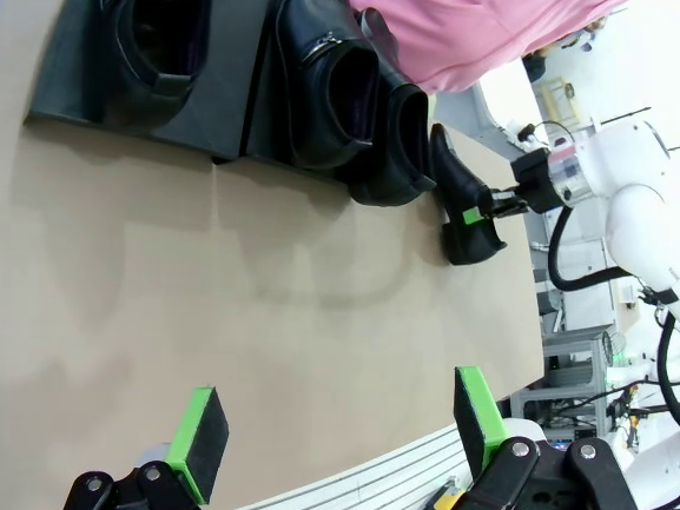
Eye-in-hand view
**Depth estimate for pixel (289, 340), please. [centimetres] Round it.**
49 cm.

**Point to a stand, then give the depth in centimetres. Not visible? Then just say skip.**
(206, 107), 39 cm

